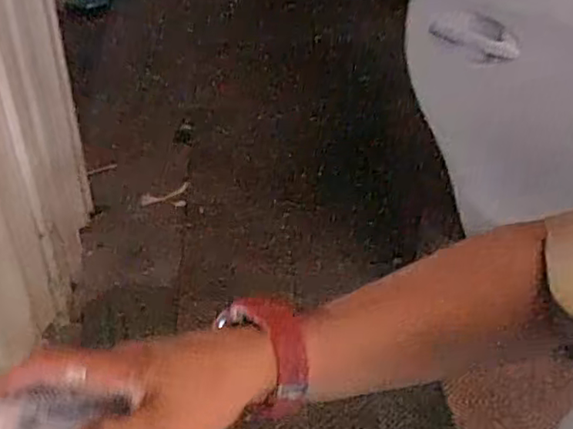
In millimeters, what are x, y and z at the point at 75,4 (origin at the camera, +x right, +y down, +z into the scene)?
(-530, -508, 1507)

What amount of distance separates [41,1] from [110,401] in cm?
147.7

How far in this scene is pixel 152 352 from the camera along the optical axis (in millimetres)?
328

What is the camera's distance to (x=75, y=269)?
1.843 m

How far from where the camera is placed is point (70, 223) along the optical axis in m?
2.045

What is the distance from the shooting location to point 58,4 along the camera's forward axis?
160.8 centimetres

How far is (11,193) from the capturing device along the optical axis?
5.124ft

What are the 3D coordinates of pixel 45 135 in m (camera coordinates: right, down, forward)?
(-0.728, -0.232, 1.768)

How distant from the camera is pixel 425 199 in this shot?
171.9cm

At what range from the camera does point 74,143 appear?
1916 mm

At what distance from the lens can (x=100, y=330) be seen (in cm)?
193.0

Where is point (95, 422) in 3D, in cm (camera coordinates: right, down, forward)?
(-10.7, 11.6, 31.4)

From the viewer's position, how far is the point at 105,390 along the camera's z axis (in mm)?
310
